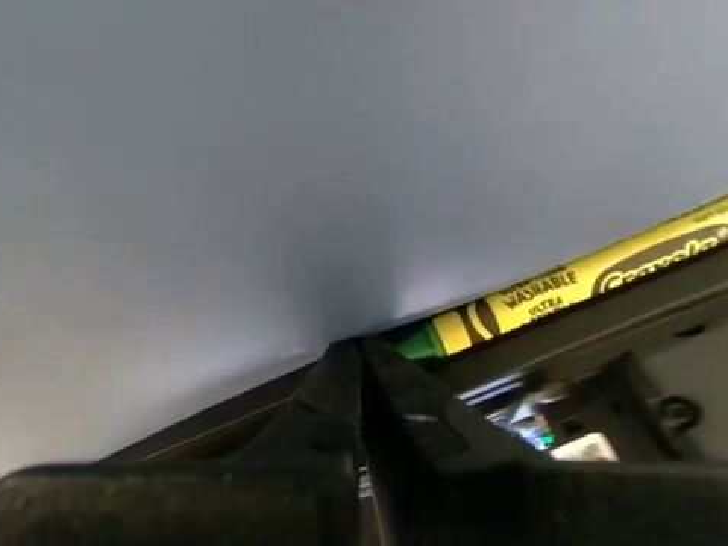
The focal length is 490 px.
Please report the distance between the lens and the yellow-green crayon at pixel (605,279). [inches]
I'd estimate 4.2 in.

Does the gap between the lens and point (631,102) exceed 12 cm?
No

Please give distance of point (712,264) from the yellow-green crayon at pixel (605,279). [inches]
About 0.8 in apart.

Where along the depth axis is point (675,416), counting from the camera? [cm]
It's 9.0 cm away.

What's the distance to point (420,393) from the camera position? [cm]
7.4 cm or so.

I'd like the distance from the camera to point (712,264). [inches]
Close to 4.2 in.

